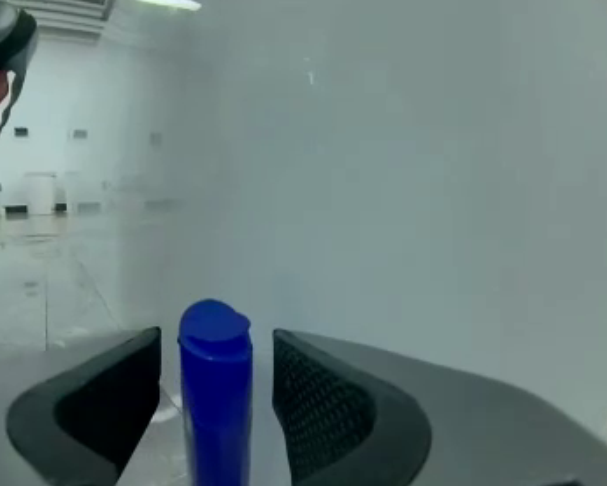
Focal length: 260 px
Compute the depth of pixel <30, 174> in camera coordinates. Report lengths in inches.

81.8 inches

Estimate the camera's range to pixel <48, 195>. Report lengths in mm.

2041 millimeters

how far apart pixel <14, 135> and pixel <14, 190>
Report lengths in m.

0.719 meters

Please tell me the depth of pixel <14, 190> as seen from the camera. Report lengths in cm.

194.7 centimeters

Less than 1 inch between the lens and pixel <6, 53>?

No

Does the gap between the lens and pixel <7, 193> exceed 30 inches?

Yes

